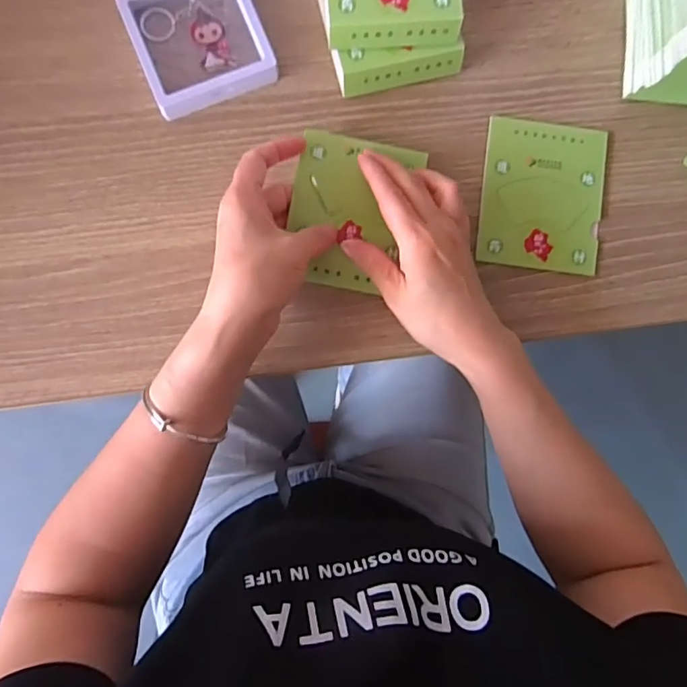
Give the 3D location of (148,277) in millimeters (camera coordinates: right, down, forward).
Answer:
(-141, -48, 383)

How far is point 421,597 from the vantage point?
25.7cm

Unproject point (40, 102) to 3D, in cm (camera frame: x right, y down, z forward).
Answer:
(-22.1, -17.6, 38.8)

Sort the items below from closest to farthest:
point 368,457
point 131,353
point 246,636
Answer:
point 246,636
point 131,353
point 368,457

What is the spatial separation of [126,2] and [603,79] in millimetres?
356

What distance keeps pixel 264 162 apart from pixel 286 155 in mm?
23

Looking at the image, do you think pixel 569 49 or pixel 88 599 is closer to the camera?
pixel 88 599

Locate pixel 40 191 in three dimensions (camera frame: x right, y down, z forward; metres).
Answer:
(-0.220, -0.110, 0.384)

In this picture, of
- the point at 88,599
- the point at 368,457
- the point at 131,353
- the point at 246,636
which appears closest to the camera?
the point at 246,636

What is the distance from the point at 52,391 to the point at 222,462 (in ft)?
0.762

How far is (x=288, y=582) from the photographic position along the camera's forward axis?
26.0cm

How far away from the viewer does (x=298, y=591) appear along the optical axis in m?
0.257

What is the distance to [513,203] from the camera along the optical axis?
392mm

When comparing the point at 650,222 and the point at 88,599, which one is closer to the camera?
the point at 88,599

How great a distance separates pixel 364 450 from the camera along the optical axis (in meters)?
0.607

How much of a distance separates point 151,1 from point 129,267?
191mm

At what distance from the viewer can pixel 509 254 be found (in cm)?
39.1

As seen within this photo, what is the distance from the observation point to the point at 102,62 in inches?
15.18

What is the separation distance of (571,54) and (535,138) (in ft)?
0.243

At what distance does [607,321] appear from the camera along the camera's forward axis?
40.2 centimetres

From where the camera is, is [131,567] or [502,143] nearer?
[131,567]

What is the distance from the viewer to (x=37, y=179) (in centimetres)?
38.6

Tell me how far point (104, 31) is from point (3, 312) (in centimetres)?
21.6
